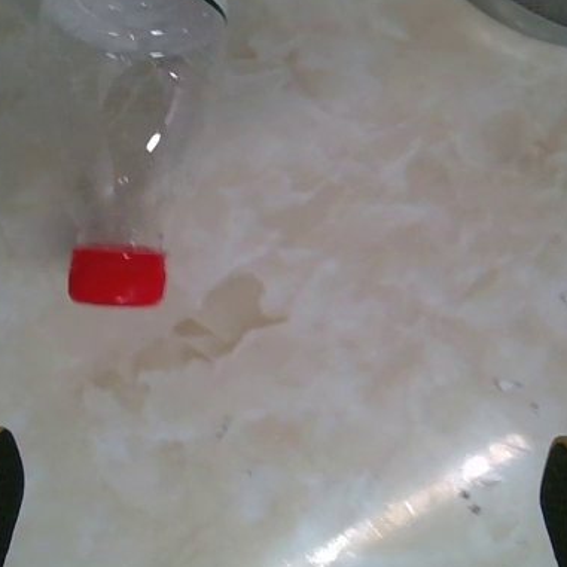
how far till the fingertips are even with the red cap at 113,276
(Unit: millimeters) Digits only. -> 94
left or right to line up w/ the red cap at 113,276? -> left
